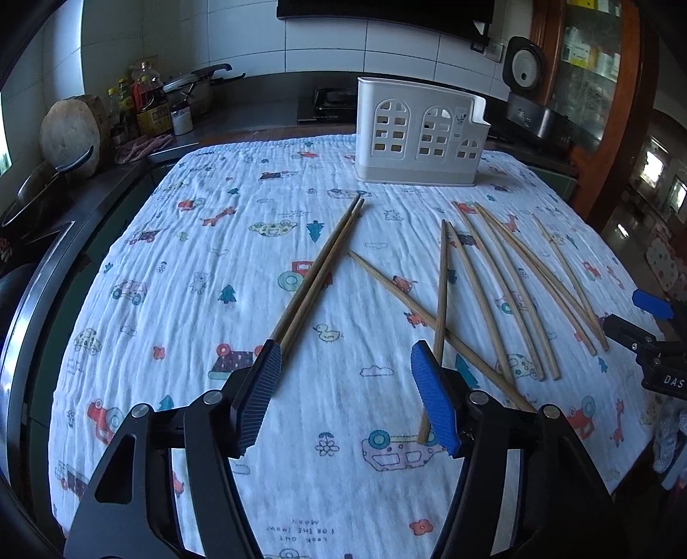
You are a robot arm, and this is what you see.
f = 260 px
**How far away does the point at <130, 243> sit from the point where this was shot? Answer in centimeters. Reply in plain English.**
Along the camera's viewing axis, the point at <130, 243> is 25 centimeters out.

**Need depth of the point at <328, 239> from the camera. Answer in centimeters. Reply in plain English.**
The point at <328, 239> has a depth from the camera of 26 centimeters.

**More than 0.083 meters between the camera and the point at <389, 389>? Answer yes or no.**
Yes

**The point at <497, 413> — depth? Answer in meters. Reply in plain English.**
Measured from the camera, the point at <497, 413> is 0.06 meters away.

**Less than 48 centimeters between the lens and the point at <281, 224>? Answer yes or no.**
Yes

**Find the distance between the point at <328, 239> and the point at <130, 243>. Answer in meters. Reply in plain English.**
Straight-line distance, the point at <328, 239> to the point at <130, 243>: 0.25 meters.

